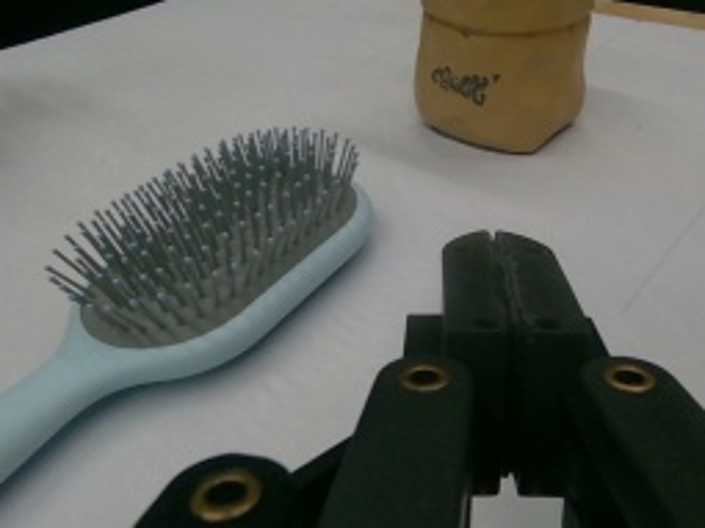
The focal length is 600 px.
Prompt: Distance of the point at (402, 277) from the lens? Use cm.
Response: 22.5

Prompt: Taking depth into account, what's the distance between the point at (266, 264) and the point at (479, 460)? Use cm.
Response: 13.6

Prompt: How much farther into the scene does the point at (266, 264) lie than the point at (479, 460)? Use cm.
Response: 12.6

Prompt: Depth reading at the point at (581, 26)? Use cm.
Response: 25.6

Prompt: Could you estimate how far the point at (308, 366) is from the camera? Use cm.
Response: 19.8

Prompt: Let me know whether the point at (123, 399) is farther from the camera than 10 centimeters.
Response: yep

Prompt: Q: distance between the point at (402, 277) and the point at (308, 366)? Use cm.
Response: 5.1

